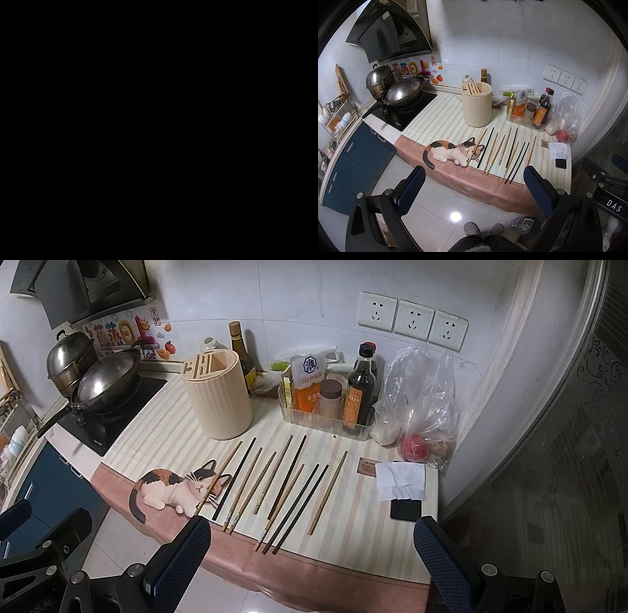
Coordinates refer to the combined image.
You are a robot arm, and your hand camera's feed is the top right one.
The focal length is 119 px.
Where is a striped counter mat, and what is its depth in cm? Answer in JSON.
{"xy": [441, 124], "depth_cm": 65.4}
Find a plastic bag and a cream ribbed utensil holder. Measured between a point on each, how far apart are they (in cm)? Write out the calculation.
Plastic bag: at (564, 120), depth ≈ 49.6 cm
Cream ribbed utensil holder: at (476, 105), depth ≈ 52.0 cm
Offset across the image ≈ 47.2 cm
Depth offset = 52.0 - 49.6 = 2.4 cm
Total distance = √(offset across the image² + depth offset²) = √(47.2² + 2.4²) = 47.3 cm
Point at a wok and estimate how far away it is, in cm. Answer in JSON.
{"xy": [403, 93], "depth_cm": 65.4}
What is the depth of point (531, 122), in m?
0.596
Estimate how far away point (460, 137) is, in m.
0.593
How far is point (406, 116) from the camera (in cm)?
71.2
